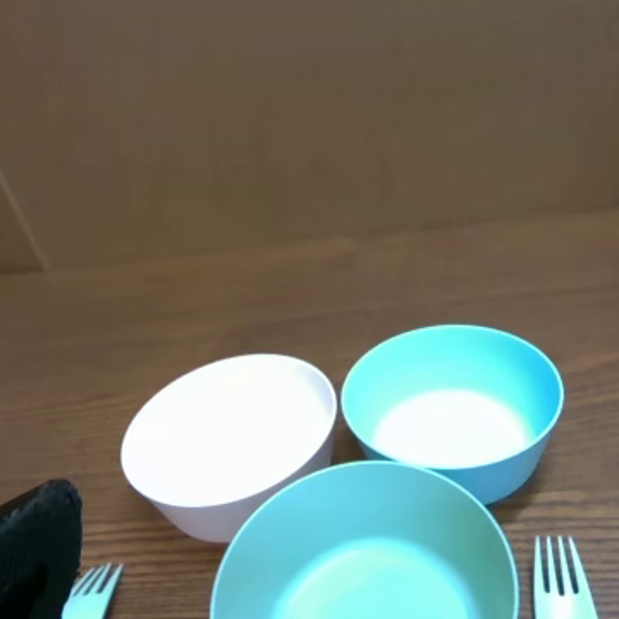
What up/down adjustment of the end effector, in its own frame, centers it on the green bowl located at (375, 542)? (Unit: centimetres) You'd move 14.9 centimetres down.
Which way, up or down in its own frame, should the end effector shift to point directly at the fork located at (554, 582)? In the end effector's frame, pointing straight at the fork located at (554, 582) requires the gripper to move down.
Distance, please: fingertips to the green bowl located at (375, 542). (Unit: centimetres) 19.5 centimetres away.
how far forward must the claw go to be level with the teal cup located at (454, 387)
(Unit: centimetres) I'd say 24.0 centimetres.
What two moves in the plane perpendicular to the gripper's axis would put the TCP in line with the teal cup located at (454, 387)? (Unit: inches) You'd move 2.5 inches to the right and 5.3 inches down.
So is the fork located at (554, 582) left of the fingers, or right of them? Right, that's it.
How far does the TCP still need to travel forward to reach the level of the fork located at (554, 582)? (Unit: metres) 0.098 metres from the fingertips.
